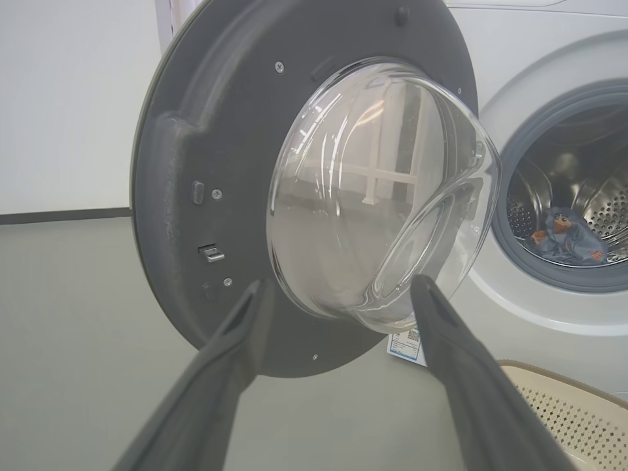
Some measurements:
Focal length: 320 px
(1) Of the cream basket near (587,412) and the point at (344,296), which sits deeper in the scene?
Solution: The farther one is the cream basket near (587,412).
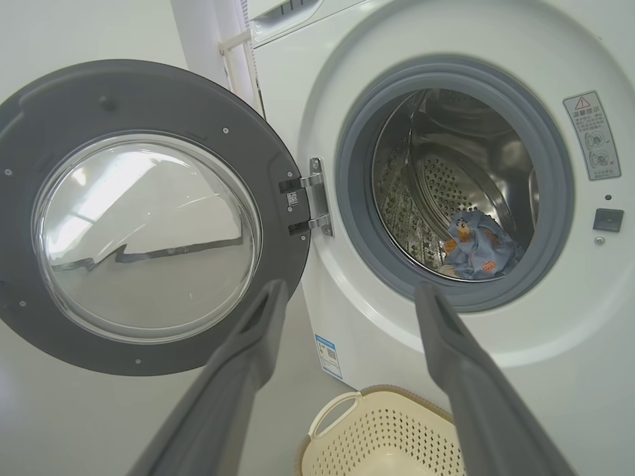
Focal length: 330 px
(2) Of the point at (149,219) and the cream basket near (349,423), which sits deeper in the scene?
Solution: The farther one is the cream basket near (349,423).
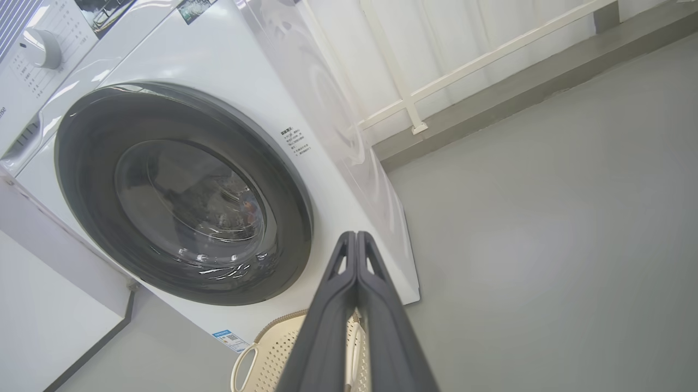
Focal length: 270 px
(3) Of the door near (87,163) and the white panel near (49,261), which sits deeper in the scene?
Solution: The farther one is the white panel.
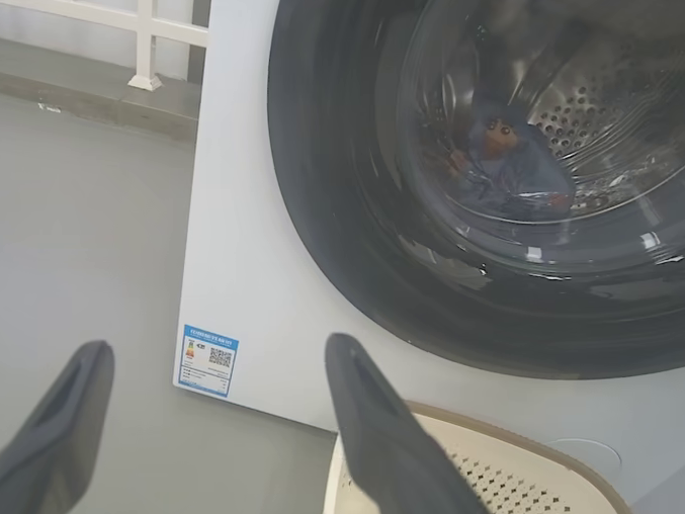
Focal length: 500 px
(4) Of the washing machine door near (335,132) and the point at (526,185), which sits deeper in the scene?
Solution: The farther one is the point at (526,185).
